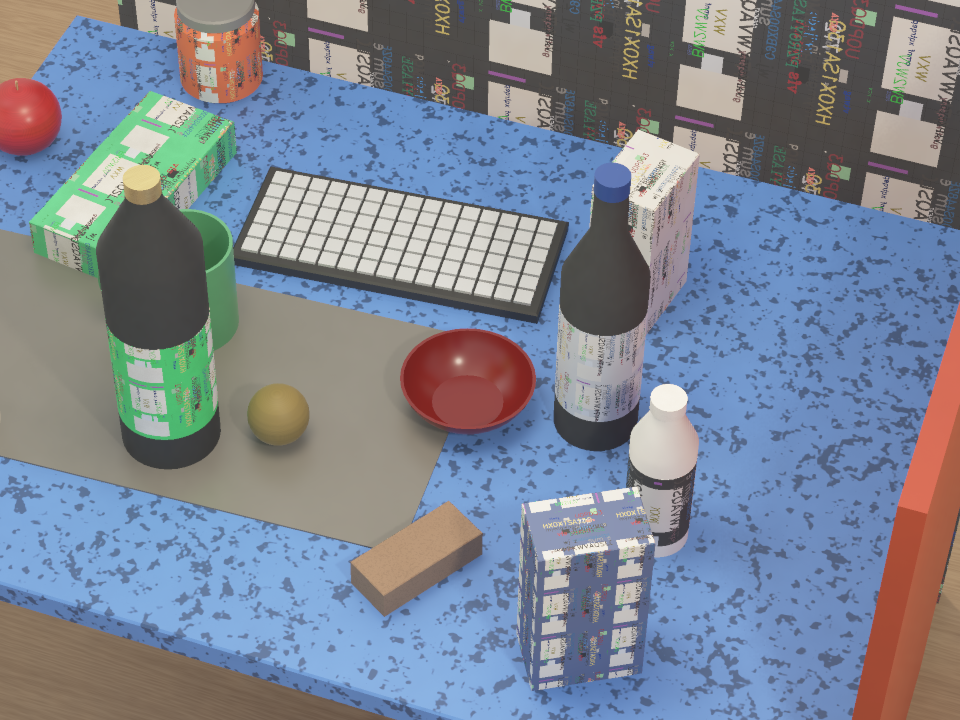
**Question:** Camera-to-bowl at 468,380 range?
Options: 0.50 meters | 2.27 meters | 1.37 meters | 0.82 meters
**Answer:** 2.27 meters

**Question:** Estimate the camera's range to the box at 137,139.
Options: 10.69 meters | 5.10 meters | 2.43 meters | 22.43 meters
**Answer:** 2.43 meters

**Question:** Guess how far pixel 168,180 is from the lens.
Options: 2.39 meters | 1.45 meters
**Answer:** 2.39 meters

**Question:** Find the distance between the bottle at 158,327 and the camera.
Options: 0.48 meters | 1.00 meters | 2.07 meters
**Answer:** 2.07 meters

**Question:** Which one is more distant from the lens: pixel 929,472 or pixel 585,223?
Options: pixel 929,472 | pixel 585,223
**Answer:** pixel 585,223

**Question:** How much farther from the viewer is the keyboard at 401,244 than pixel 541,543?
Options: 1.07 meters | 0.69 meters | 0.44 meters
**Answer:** 0.44 meters

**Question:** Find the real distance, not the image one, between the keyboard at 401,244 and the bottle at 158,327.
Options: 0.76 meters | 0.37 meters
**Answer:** 0.37 meters

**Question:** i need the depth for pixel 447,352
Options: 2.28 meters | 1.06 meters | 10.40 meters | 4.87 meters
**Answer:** 2.28 meters

